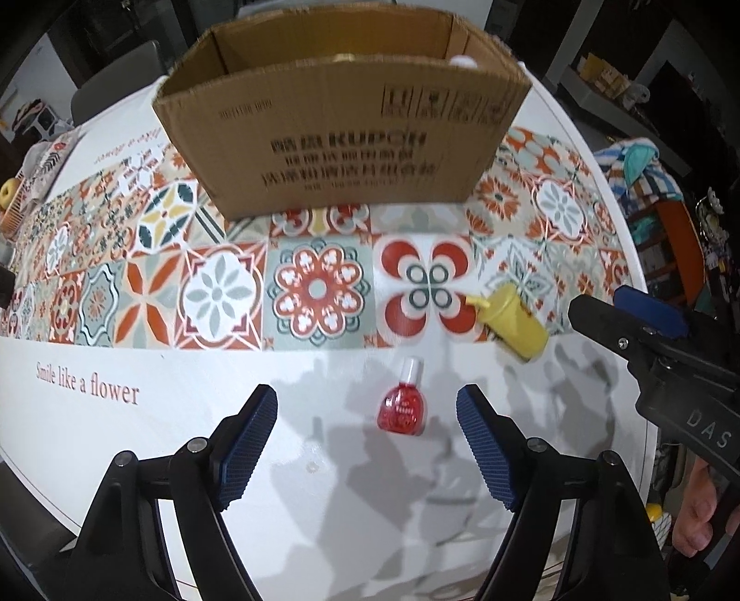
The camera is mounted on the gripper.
true distance the small red bottle located at 401,403 to the yellow toy cup located at 509,320 ... 4.3 inches
the yellow toy cup located at 509,320 camera range ... 8.3 inches
range delta point 185,389 minus the open cardboard box located at 342,120 ... 1.9 inches
Euclidean distance the open cardboard box located at 342,120 to point 457,95 ... 2.8 inches
depth order point 356,483 vs point 160,158 - farther ... point 160,158
